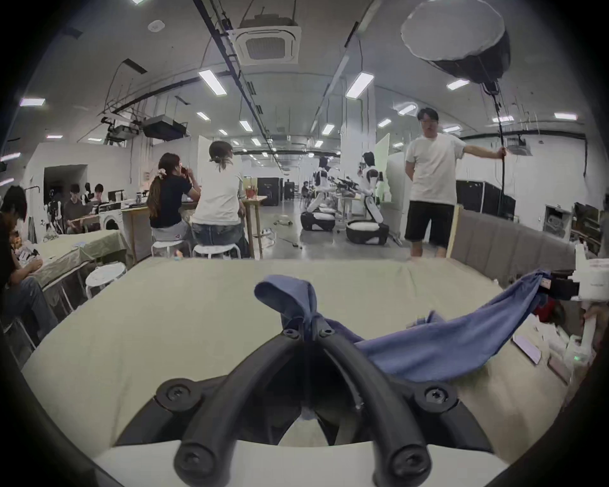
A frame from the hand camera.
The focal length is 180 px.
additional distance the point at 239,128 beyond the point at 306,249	12.5 feet
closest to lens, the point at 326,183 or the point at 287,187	the point at 326,183
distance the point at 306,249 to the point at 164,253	5.9 feet
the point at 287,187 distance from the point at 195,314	24.3 feet
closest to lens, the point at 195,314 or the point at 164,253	the point at 195,314
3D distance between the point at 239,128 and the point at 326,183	18.8 feet
